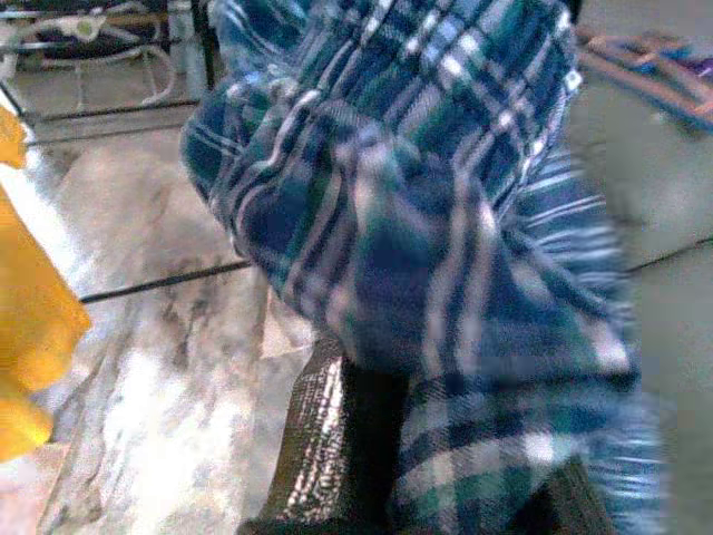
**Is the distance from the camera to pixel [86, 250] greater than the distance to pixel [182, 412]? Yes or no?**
Yes

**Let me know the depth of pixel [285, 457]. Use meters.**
0.063m

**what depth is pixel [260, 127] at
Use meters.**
0.084m

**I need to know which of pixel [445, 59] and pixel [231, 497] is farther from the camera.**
Pixel [231, 497]

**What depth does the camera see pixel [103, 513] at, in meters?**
0.722m

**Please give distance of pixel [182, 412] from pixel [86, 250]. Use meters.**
0.504m

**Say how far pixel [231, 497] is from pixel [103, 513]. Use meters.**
0.199m

